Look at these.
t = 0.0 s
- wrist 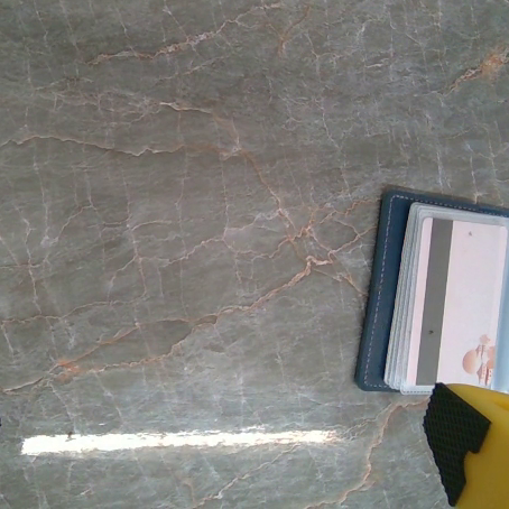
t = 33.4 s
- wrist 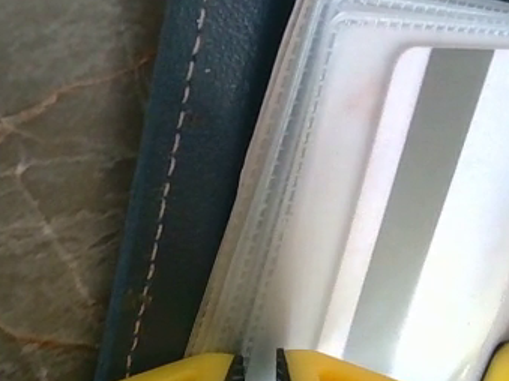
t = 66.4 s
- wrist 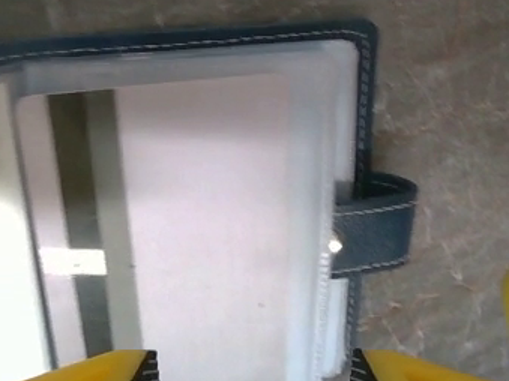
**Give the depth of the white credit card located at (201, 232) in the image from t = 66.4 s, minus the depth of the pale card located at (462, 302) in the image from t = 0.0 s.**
-95 mm

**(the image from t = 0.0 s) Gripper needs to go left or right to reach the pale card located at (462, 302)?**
right

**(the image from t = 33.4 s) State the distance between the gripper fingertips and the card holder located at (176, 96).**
49 mm

